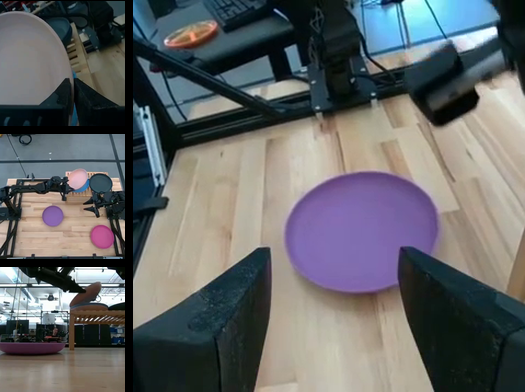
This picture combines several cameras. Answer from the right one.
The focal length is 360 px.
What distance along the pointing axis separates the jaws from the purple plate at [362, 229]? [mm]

roughly 337 millimeters

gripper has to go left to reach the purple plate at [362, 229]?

no

